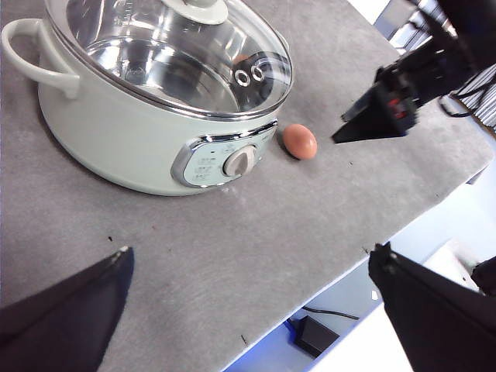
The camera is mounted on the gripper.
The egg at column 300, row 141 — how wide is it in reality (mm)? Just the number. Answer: 43
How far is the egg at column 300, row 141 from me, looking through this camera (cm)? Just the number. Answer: 50.8
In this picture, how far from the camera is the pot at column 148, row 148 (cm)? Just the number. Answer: 29.9
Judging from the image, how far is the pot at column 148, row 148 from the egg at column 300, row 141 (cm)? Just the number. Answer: 26.3
